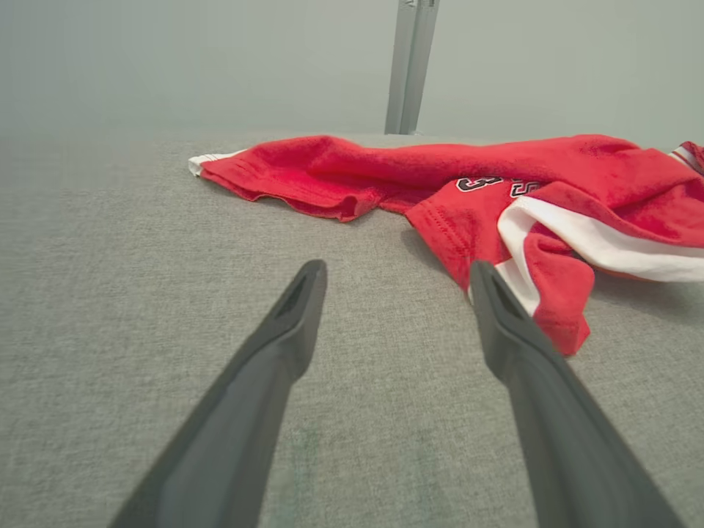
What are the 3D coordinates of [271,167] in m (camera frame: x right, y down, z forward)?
(-0.056, -0.069, 0.261)

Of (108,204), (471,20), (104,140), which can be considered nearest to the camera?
(108,204)

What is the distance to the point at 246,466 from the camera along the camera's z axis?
64mm

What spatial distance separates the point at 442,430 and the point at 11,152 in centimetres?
36.2

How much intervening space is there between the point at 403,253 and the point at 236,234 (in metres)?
0.10

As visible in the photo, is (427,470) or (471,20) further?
(471,20)

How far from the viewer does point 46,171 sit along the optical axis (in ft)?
0.87

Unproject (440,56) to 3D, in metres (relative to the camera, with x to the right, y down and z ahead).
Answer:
(0.156, -0.367, 0.608)

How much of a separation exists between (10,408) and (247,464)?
0.14 meters

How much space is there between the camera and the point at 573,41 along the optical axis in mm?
613

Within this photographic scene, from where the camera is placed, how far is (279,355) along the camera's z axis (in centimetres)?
8.1

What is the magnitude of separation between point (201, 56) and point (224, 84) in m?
0.05

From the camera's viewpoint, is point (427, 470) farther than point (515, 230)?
No

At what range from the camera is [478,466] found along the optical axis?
14.0cm

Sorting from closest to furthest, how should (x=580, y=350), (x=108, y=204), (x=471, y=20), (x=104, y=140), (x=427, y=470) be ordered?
(x=427, y=470)
(x=580, y=350)
(x=108, y=204)
(x=104, y=140)
(x=471, y=20)

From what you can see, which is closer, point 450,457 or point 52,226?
point 450,457

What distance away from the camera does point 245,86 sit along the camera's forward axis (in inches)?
23.63

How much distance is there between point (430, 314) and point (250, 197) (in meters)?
0.15

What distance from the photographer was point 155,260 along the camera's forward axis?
206mm

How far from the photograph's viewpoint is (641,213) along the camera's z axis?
0.20m

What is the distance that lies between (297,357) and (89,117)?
687 mm

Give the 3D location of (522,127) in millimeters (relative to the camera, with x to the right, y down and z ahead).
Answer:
(363, -292, 721)

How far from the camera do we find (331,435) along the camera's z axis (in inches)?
5.76
